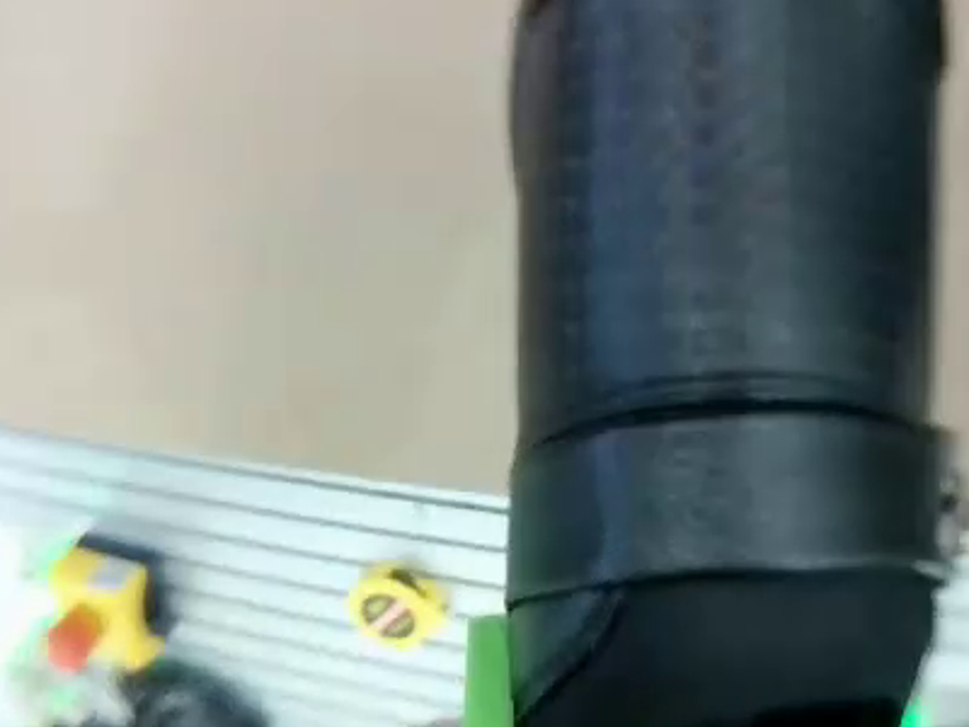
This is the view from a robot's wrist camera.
| distance from camera to the yellow tape measure at (398,604) | 56.8 cm |
| the yellow tape measure at (398,604) width (real) | 5.8 cm |
